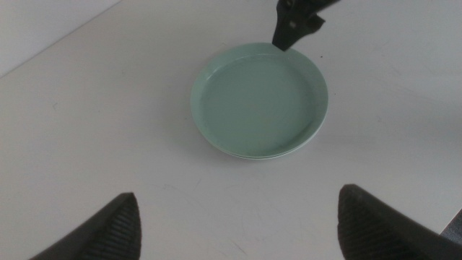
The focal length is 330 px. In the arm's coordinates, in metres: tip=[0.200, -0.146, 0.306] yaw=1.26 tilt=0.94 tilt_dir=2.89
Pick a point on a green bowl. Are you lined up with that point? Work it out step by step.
Green bowl: pixel (259, 101)
Going straight down, the gripper lands: below the picture
Offset right in the picture ≈ 0.014 m
Offset up in the picture ≈ 0.247 m
Picture right, in the arm's axes = (cos(yaw), sin(yaw)) = (cos(1.26), sin(1.26)) = (0.306, 0.952)
Picture up, in the arm's axes = (-sin(yaw), cos(yaw)) = (-0.952, 0.306)
Move = offset right × picture right + offset up × picture up = 0.014 × (0.306, 0.952) + 0.247 × (-0.952, 0.306) = (-0.231, 0.089) m
Target = tip + move = (0.200, -0.146) + (-0.231, 0.089) = (-0.031, -0.057) m
Distance to move = √((-0.231)² + 0.089²) = 0.248 m
Lined up (within 0.02 m)? 0.248 ≥ 0.02, so no
